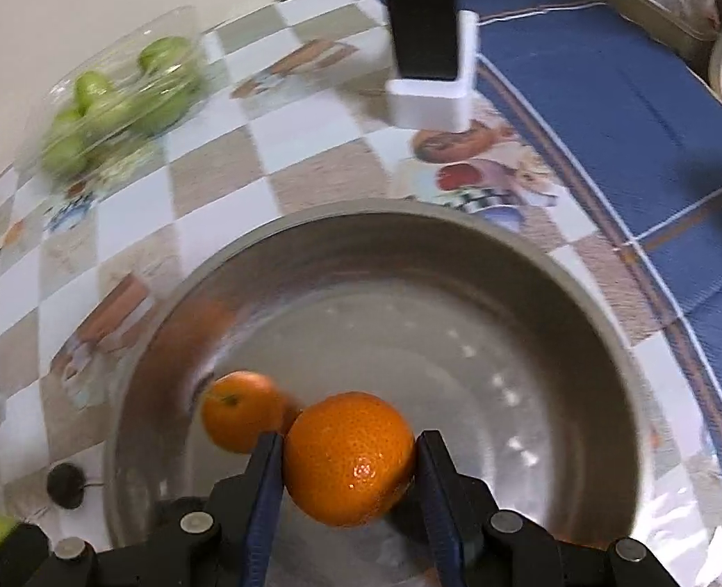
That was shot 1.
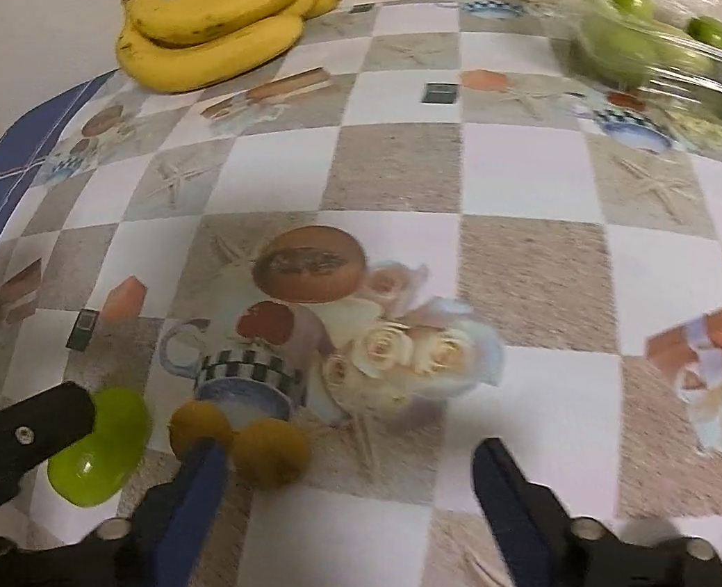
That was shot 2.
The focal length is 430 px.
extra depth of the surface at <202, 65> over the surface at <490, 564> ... 16.4cm
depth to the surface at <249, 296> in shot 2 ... 18.5cm
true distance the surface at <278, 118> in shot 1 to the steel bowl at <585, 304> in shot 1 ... 23.0cm
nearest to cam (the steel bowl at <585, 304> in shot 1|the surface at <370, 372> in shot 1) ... The steel bowl at <585, 304> in shot 1
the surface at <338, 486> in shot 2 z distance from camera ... 14.0cm
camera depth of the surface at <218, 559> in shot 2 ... 13.2cm
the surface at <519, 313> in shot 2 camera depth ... 15.7cm
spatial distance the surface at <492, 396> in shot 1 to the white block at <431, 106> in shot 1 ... 16.6cm
